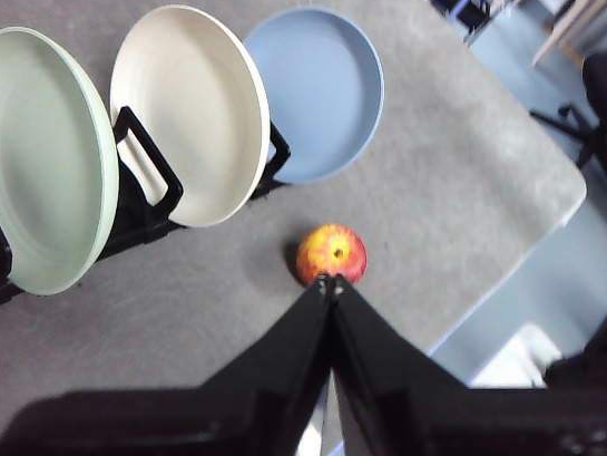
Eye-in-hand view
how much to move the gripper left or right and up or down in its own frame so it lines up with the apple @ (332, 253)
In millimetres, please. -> right by 2 mm / down by 168 mm
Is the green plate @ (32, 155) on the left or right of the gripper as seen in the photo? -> left
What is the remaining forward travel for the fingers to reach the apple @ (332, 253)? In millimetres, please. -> ~341 mm
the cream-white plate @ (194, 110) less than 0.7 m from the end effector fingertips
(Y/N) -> Y
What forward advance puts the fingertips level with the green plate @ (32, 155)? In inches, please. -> ~10.7 in
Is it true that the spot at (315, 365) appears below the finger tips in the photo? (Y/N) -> Y
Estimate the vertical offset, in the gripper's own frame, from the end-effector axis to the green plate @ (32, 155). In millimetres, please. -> down by 44 mm
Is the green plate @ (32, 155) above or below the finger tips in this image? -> above
